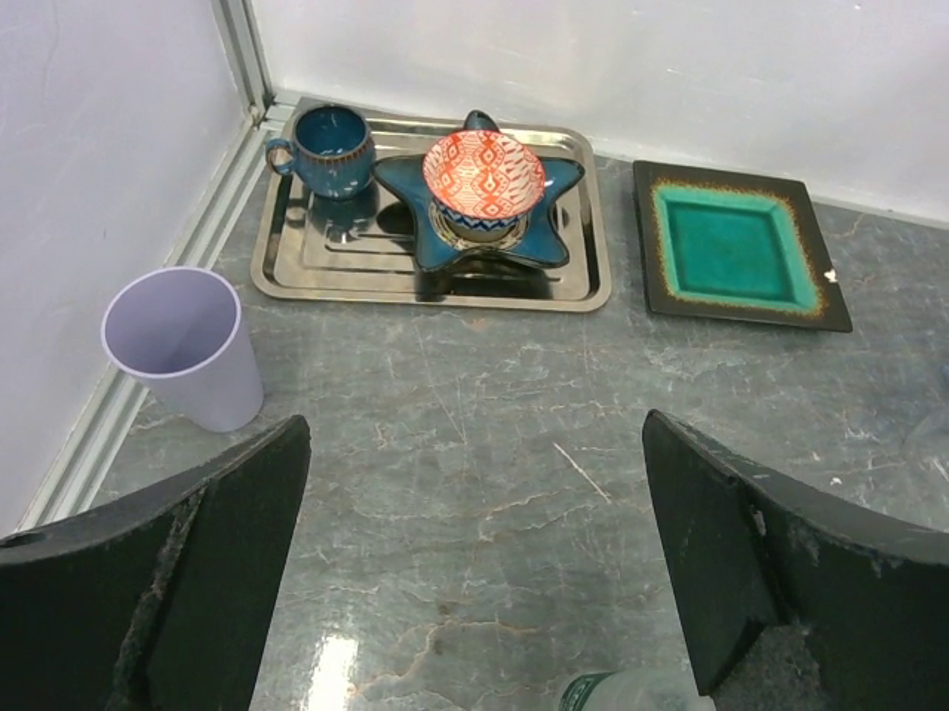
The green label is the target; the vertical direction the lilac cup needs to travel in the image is down.
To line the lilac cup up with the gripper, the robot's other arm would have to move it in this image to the right.
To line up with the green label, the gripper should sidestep right.
